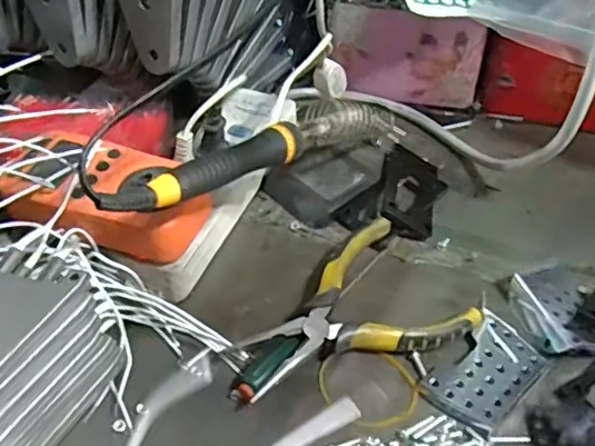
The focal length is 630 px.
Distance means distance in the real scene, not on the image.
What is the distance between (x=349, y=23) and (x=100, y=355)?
0.339m

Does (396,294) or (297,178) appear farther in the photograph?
(297,178)

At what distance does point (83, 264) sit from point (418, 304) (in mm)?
213

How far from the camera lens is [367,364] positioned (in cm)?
38.2

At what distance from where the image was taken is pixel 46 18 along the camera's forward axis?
1.498 feet

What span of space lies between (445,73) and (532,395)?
28.0cm

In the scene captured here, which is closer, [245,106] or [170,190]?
[170,190]

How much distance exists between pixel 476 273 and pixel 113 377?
0.246 metres

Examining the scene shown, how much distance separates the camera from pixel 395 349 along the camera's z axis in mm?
375

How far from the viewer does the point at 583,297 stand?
1.345 feet

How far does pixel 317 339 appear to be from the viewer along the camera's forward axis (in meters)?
0.371

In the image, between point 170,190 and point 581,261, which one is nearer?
point 170,190

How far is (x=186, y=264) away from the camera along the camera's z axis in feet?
1.296

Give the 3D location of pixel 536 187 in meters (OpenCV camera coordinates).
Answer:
(0.185, -0.028, 0.502)

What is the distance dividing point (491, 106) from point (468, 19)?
0.087m

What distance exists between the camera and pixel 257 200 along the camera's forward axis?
0.479 meters

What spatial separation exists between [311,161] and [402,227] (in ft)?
0.292

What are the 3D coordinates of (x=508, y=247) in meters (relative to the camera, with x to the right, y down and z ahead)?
(0.148, 0.017, 0.455)

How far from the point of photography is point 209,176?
34.0 centimetres

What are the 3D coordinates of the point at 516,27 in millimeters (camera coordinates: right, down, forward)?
(167, -149, 493)

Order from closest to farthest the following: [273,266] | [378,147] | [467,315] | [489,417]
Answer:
1. [489,417]
2. [467,315]
3. [273,266]
4. [378,147]

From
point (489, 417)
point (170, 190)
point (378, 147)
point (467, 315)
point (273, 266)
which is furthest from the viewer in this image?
point (378, 147)

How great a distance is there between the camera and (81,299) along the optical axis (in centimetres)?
31.9
